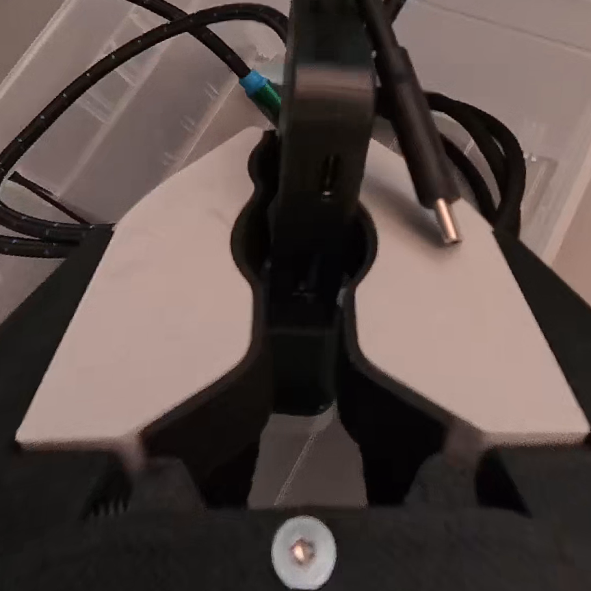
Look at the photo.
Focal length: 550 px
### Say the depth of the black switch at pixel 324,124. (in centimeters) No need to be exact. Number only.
9

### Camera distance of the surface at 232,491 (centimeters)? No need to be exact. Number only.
26

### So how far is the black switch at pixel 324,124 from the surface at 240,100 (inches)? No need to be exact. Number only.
9

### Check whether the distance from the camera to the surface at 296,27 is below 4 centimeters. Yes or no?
no

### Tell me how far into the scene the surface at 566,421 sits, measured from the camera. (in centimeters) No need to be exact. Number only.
7

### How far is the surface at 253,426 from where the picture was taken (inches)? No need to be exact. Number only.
3

